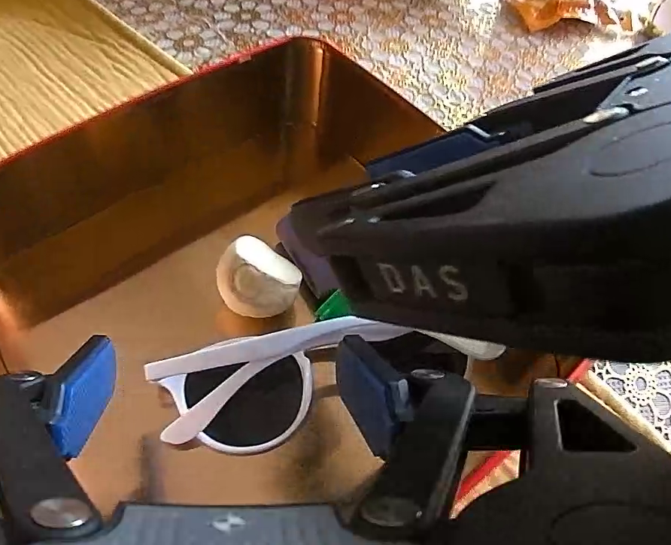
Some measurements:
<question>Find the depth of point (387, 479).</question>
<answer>2.9 in</answer>
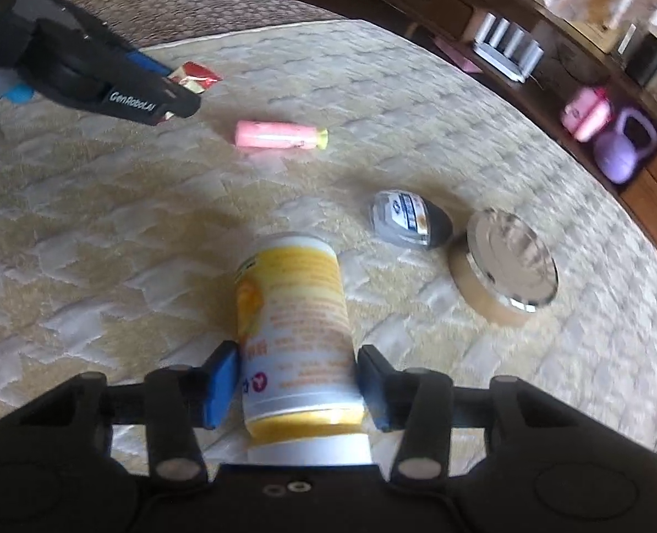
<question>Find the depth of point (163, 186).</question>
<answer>8.4 in</answer>
